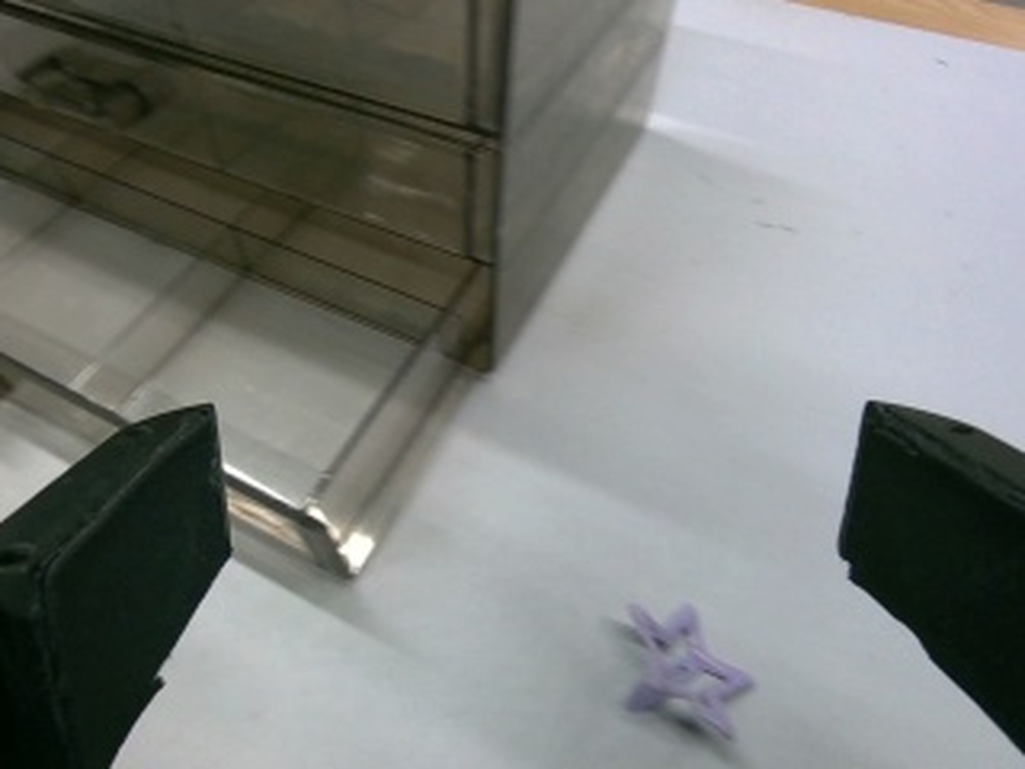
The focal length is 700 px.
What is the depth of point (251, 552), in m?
0.16
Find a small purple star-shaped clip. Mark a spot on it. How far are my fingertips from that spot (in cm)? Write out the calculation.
Where the fingertips would meet: at (527, 424), depth ≈ 11.2 cm
Small purple star-shaped clip: at (687, 677), depth ≈ 14.1 cm
Ahead = object depth − fingertip depth = 14.1 − 11.2 = 2.9 cm
Right of the fingertips ≈ 3.5 cm
Down from the fingertips ≈ 5.3 cm
Straight-line distance = √(ahead² + right² + down²) = √(2.9² + 3.5² + 5.3²) = 7.0 cm
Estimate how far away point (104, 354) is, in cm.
19.4
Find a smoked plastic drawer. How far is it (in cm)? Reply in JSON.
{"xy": [56, 312], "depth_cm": 20.3}
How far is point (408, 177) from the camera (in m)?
0.15
